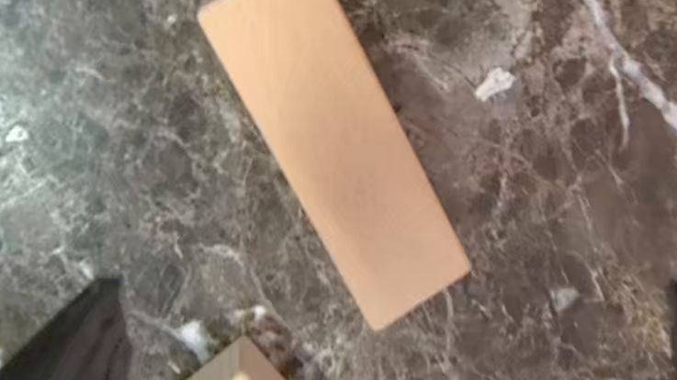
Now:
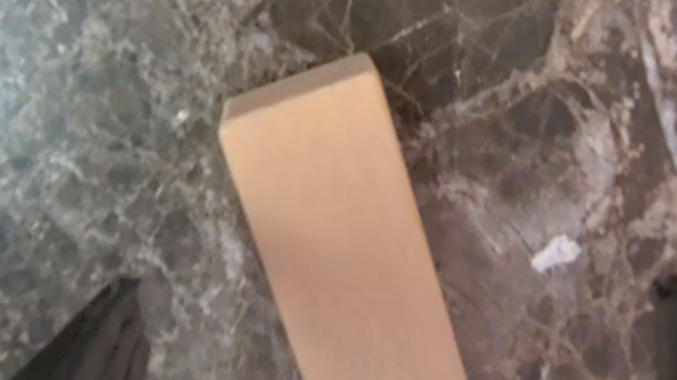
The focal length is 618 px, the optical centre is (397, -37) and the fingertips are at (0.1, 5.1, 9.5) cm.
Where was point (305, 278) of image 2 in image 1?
[284, 122]
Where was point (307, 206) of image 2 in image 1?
[275, 66]
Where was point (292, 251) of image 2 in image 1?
[274, 111]
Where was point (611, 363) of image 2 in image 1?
[557, 166]
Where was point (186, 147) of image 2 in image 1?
[180, 43]
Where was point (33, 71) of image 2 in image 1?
[50, 2]
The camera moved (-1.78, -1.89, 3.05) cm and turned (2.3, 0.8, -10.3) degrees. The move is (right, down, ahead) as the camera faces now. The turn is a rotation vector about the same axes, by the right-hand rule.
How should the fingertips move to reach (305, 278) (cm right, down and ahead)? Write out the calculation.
In image 1: (284, 122)
Lens distortion: small
Corrected for the turn = (284, 122) rotated by (-2.3, -0.8, 10.3) degrees = (245, 125)
Shift in y = 125 − 278 = -153 px
Pixels from centre = 125 − (-37) = 162 px
Depth = (focal length × move down − pixels from centre × move ahead) ÷ shift = (618 × (-1.89) − 162 × 3.05) ÷ (-153) = (-1168.02 − 494.1) ÷ (-153) = -1662.12 ÷ (-153) = 10.9 cm
Right of the camera ≈ -1.6 cm
Down from the camera ≈ 5.1 cm
Offset = (right, down, depth) − fingertips = (-1.6, 5.1, 10.9) − (0.1, 5.1, 9.5) = (-1.7, 0.0, 1.4) cm
Between the fingers? maybe
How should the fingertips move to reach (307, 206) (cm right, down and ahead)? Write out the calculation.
In image 1: (275, 66)
Lens distortion: small
Corrected for the turn = (275, 66) rotated by (-2.3, -0.8, 10.3) degrees = (246, 67)
Shift in y = 67 − 206 = -139 px
Pixels from centre = 67 − (-37) = 104 px
Depth = (focal length × move down − pixels from centre × move ahead) ÷ shift = (618 × (-1.89) − 104 × 3.05) ÷ (-139) = (-1168.02 − 317.2) ÷ (-139) = -1485.22 ÷ (-139) = 10.7 cm
Right of the camera ≈ -1.6 cm
Down from the camera ≈ 3.9 cm
Offset = (right, down, depth) − fingertips = (-1.6, 3.9, 10.7) − (0.1, 5.1, 9.5) = (-1.7, -1.2, 1.2) cm
Between the fingers? no
